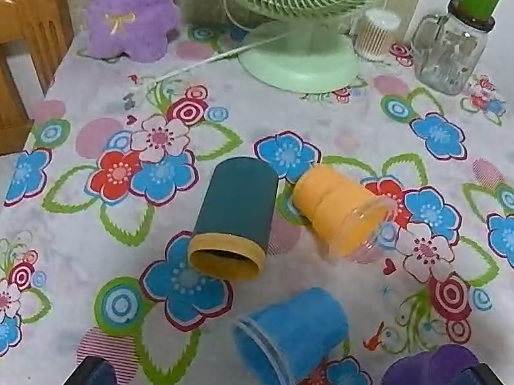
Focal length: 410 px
Query: After rotating the frame by 180°, which direction from the orange cup at pixel 336,209, right or left, would you look to find the dark teal cup at pixel 235,213?
Result: Right
Query: Would it be a mistake to describe the orange cup at pixel 336,209 as being to the right of the dark teal cup at pixel 235,213 in this photo?
Result: No
